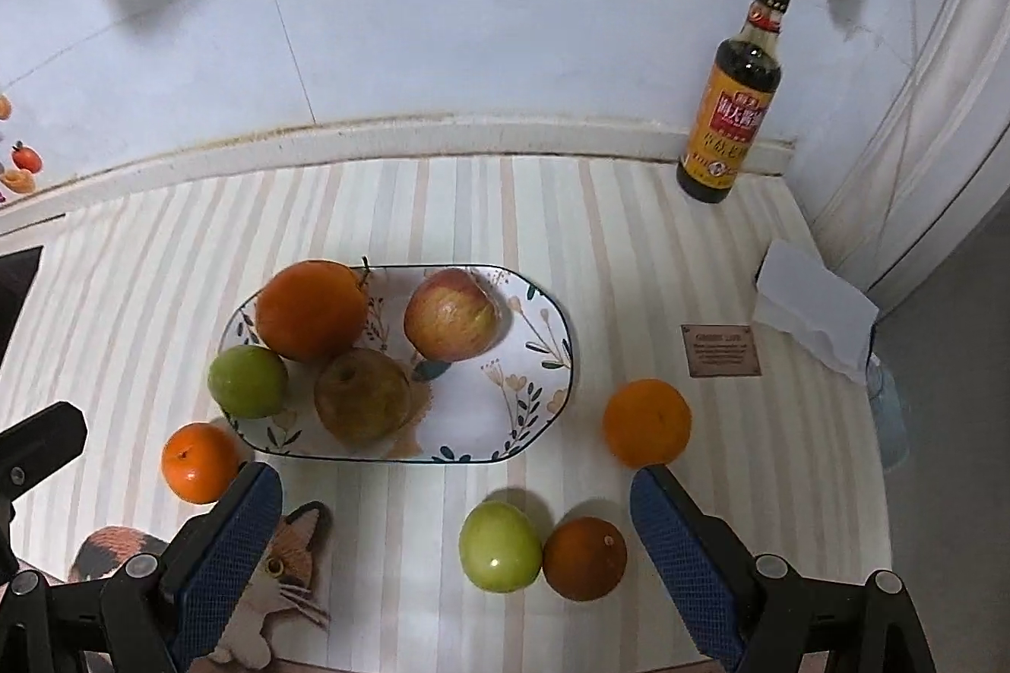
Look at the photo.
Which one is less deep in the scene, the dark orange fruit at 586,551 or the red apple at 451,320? That would be the dark orange fruit.
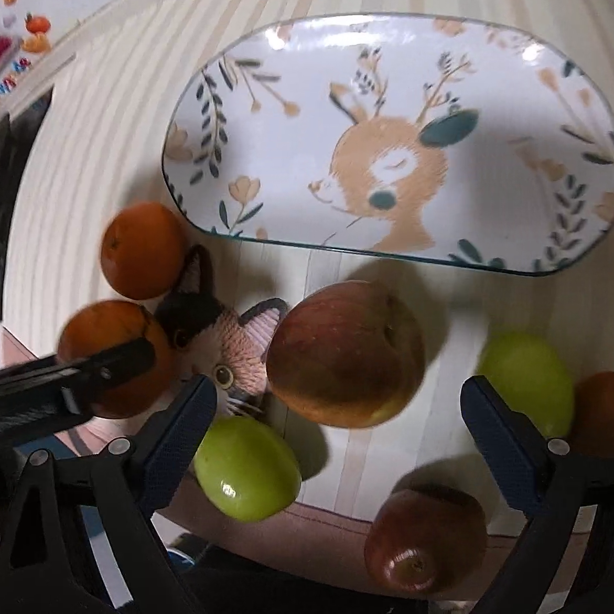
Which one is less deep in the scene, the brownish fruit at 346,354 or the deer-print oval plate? That would be the brownish fruit.
